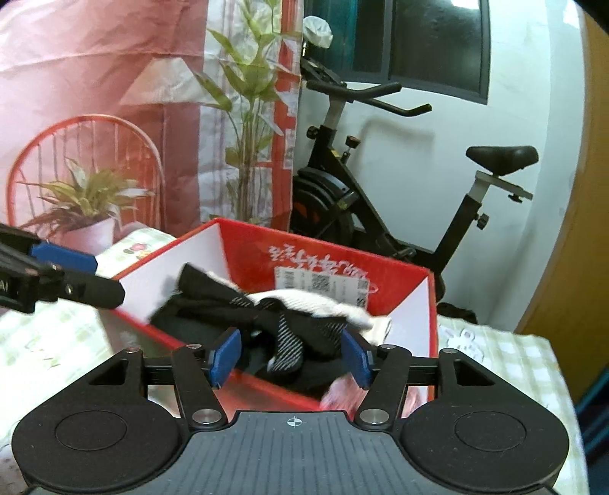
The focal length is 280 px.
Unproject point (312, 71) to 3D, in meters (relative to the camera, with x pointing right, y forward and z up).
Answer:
(0.078, 0.844, 0.699)

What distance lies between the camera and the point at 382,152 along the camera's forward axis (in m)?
1.14

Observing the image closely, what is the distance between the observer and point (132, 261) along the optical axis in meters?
0.52

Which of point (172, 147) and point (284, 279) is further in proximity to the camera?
point (172, 147)

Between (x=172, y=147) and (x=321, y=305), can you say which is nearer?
(x=321, y=305)

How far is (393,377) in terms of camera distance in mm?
75

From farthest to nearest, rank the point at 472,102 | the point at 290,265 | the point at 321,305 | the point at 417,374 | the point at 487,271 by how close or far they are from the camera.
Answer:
1. the point at 487,271
2. the point at 472,102
3. the point at 290,265
4. the point at 321,305
5. the point at 417,374

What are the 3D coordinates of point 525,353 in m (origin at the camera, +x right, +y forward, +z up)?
(0.414, 0.355, -0.154)

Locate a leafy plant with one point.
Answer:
(244, 114)

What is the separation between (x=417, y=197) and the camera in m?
1.11

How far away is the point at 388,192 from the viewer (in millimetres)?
1182

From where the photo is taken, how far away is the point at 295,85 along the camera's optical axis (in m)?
0.84

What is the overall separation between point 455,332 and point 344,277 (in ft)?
0.78

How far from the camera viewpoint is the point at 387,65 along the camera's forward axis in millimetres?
1061

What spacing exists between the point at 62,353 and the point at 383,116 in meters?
1.33

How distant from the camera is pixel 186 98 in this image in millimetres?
595

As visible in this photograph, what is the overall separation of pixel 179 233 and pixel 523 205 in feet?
4.07

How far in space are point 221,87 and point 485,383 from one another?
0.83 meters
